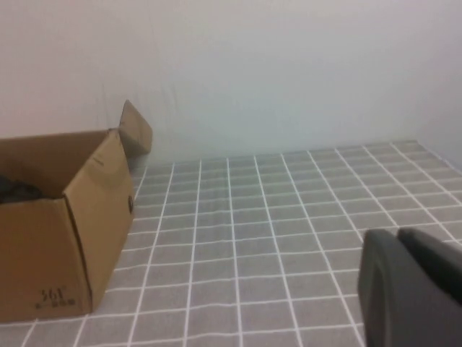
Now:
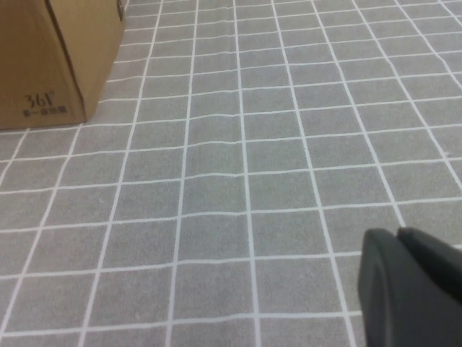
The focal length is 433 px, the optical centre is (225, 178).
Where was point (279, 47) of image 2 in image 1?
[271, 236]
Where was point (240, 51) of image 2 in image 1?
[236, 240]
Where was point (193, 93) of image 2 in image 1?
[193, 282]
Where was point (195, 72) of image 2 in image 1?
[195, 260]
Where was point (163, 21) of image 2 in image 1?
[168, 210]
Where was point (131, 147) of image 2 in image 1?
[133, 340]
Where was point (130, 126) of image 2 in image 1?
[132, 317]
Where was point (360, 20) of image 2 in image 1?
[341, 212]
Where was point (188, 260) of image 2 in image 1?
out of view
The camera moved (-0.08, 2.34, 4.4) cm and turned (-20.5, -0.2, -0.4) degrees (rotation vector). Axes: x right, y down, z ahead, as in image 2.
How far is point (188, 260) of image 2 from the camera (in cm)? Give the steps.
In image 1: out of view, so can't triangulate
Estimated depth ≈ 27.1 cm
